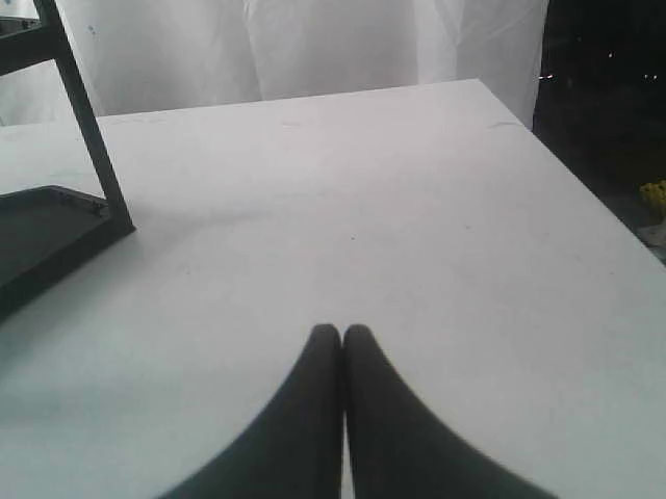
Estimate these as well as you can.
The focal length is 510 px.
I'd like the distance from the camera to the white curtain near (312, 52). Around 787mm.
Tell me the distance from the viewpoint to the surface at (289, 108). Around 686mm.
Could you estimate how far the surface at (378, 281) is from the camera? Around 386mm.
Which of the surface at (496, 136) or the surface at (205, 480) is the shorter distance from the camera? The surface at (205, 480).
